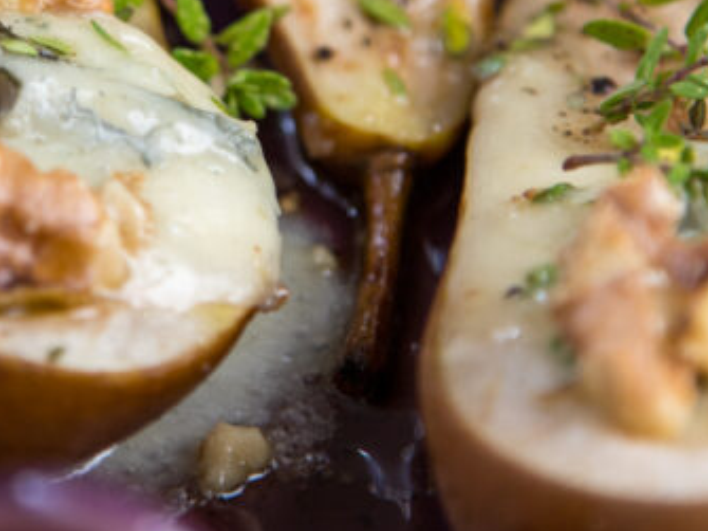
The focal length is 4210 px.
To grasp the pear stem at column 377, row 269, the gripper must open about 0.4 cm.
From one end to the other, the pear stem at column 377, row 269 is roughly 2.6 cm.
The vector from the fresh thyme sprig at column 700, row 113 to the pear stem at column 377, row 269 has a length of 3.9 cm.
